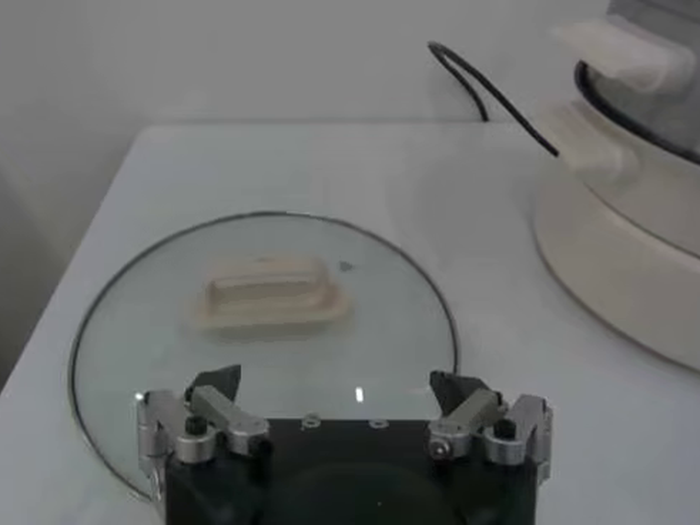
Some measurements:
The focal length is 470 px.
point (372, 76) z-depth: 57 cm
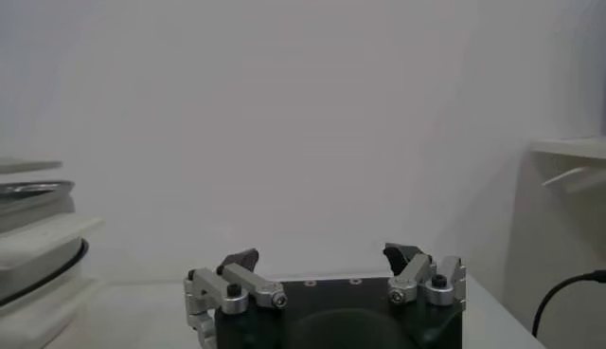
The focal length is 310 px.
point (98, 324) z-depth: 46 cm
